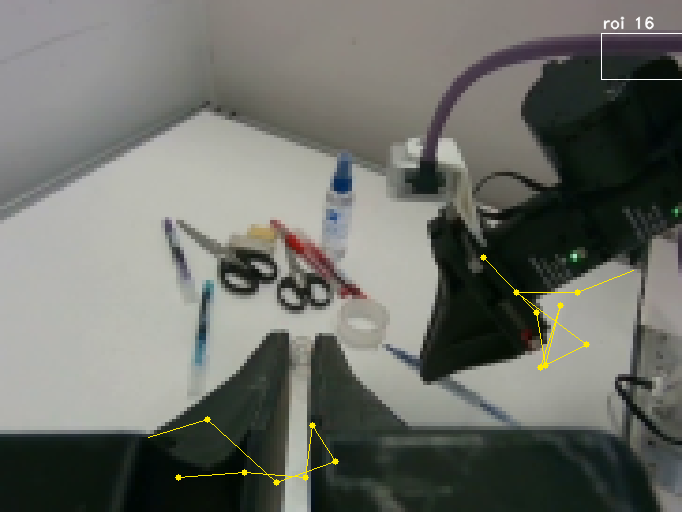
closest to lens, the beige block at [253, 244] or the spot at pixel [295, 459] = The spot at pixel [295, 459].
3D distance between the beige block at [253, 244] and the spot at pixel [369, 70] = 36.0 cm.
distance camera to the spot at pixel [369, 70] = 80.5 cm.
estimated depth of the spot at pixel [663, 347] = 56.3 cm.
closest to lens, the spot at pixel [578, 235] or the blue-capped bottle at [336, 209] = The spot at pixel [578, 235].
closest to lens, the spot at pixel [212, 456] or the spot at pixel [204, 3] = The spot at pixel [212, 456].
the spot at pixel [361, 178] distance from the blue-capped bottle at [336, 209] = 20.4 cm.
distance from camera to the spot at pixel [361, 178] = 76.8 cm.
